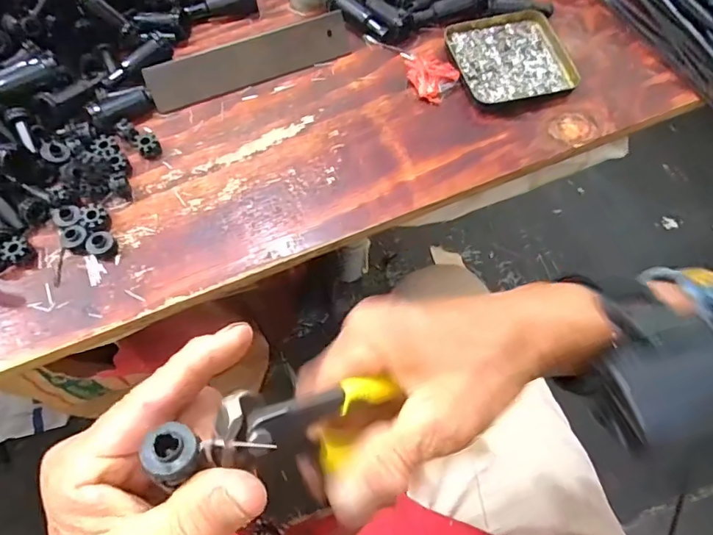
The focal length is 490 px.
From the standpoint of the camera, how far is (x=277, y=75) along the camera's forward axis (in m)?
0.43

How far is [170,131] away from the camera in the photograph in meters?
0.40

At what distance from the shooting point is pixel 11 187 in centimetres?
36.1

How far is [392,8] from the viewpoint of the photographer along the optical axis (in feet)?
1.44

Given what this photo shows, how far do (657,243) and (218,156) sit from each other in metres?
1.14

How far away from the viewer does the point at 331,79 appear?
43.0cm

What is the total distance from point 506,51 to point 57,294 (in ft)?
1.36

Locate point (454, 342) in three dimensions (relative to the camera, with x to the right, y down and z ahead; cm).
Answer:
(4.2, 3.2, 21.0)

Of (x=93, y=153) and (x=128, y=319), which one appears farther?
(x=93, y=153)

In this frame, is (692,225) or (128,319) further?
(692,225)

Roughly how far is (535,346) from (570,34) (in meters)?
0.36

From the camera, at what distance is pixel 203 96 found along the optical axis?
1.376 ft

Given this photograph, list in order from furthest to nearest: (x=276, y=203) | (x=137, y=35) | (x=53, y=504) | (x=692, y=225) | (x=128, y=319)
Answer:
(x=692, y=225) > (x=137, y=35) > (x=276, y=203) > (x=128, y=319) > (x=53, y=504)

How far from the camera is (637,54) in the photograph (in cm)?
44.4

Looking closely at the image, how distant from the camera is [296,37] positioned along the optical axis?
424 mm

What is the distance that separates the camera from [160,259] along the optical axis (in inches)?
14.02

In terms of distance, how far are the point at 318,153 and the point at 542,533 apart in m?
0.36

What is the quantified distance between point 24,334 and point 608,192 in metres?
1.23

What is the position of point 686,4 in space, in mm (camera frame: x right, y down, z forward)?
(291, -232, 430)

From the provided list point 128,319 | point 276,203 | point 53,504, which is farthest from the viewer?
point 276,203

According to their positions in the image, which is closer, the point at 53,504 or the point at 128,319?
the point at 53,504

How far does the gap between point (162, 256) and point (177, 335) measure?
0.40 m

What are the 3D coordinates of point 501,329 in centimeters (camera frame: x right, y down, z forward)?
(6.3, 2.7, 21.3)
